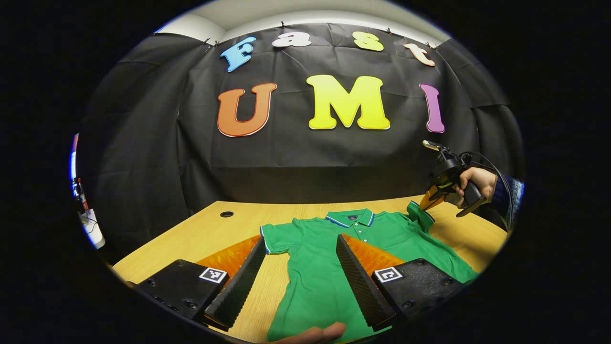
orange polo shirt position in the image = orange polo shirt not visible
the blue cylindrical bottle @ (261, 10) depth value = not found
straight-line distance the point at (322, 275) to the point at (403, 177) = 57.2cm
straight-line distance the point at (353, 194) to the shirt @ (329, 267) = 42.0cm
